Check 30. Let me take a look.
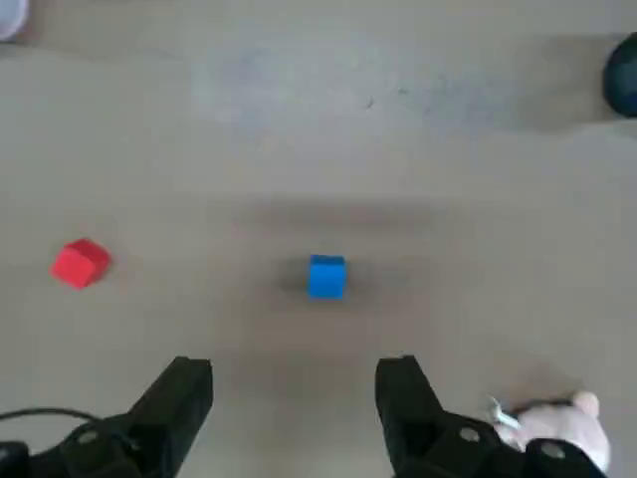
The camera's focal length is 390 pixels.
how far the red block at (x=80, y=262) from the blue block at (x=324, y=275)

247 mm

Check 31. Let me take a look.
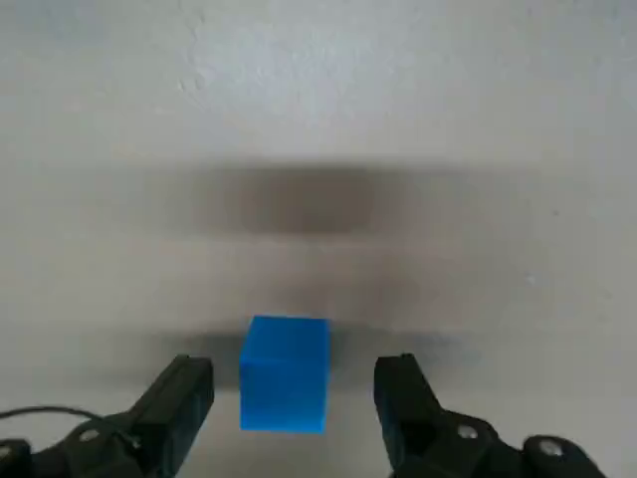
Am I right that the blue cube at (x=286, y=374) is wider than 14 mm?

Yes

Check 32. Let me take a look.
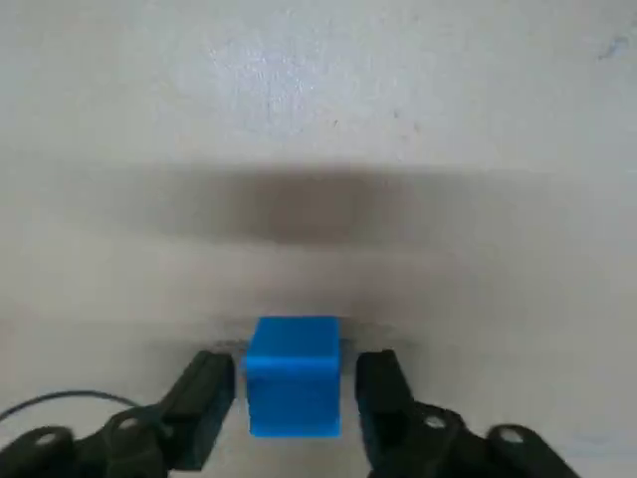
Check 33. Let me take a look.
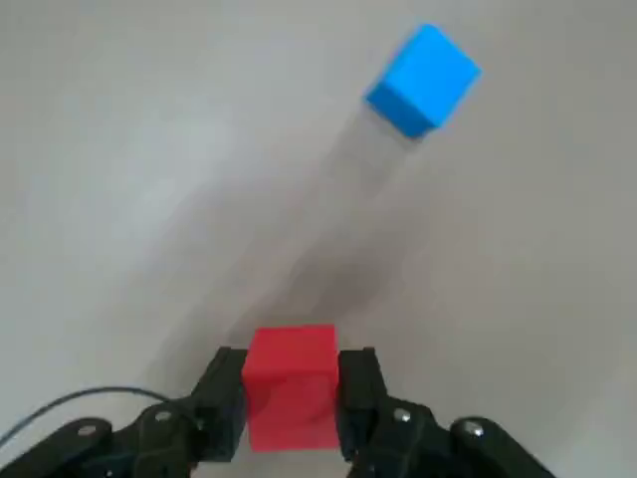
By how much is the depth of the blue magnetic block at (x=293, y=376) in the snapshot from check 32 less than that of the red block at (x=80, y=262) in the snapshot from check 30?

244 mm

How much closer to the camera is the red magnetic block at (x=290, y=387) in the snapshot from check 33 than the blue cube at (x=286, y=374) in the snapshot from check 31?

21 mm

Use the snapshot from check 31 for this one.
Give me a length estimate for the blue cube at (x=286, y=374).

47 mm

